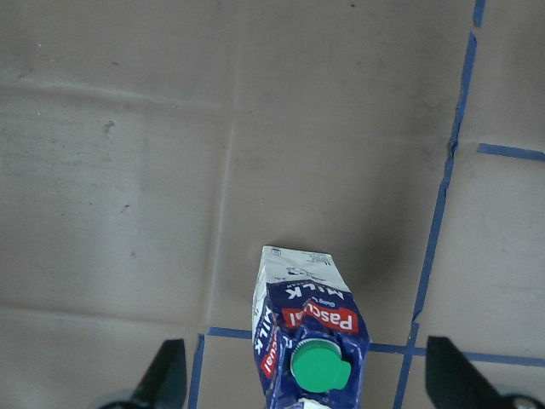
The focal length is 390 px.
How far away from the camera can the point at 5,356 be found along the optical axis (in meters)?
0.43

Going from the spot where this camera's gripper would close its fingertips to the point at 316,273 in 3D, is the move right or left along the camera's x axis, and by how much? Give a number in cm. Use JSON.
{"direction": "right", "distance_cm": 2.6}

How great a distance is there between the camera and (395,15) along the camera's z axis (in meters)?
0.39

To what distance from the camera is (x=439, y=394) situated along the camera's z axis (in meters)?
0.13

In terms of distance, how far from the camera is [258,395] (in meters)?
0.45

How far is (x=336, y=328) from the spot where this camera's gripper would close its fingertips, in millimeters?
108

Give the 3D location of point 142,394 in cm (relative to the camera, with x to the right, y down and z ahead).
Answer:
(-3.8, 5.4, 11.0)

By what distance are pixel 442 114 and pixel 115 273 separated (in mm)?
383

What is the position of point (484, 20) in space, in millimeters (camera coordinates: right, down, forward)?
(210, -184, 397)

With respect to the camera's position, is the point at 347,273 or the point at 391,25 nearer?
the point at 391,25

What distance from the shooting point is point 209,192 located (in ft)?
1.35

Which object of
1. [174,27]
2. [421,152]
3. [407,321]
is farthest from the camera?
[407,321]

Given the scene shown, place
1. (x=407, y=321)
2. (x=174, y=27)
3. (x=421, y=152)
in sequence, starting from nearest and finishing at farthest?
(x=174, y=27), (x=421, y=152), (x=407, y=321)

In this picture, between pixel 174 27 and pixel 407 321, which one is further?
pixel 407 321

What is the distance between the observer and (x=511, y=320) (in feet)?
1.49

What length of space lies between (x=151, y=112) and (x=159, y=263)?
0.516 ft

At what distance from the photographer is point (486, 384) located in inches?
4.44

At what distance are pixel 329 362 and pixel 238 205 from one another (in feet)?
0.69

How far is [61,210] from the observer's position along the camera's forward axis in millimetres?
405

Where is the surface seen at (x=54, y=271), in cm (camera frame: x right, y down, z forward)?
(-23.7, 7.3, 41.5)

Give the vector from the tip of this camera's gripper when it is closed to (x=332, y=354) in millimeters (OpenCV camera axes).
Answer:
(23, 33, 81)

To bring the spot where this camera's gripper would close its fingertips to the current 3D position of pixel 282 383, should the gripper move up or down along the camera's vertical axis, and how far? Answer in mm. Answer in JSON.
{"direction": "down", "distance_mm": 54}

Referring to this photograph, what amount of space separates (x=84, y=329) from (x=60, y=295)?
46 mm

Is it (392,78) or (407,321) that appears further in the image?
(407,321)

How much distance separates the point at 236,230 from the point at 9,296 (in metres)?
0.25

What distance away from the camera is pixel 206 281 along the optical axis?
0.43 m

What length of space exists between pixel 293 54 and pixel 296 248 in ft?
0.65
